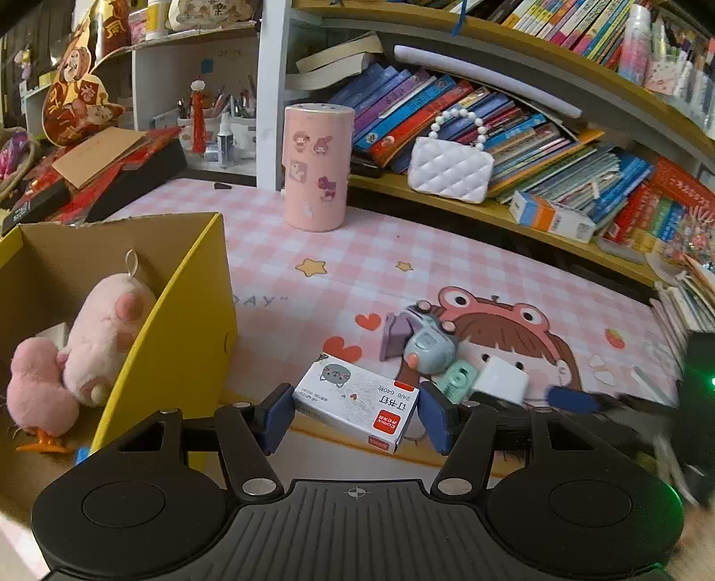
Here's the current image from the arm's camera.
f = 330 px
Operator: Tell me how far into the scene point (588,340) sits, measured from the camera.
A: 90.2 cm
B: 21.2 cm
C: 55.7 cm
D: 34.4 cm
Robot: D
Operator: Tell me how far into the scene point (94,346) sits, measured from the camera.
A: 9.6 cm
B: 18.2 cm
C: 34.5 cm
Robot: B
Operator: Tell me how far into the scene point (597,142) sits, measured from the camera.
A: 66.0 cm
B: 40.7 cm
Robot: B
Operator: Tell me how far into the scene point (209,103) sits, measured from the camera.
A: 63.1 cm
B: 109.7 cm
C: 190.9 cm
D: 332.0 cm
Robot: A
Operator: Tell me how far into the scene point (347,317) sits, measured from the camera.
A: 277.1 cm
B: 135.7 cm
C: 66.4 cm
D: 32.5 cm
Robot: D
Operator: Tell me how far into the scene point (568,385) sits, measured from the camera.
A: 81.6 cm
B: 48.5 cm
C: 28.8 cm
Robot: C
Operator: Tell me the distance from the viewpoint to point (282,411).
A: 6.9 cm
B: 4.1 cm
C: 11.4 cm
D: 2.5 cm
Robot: C
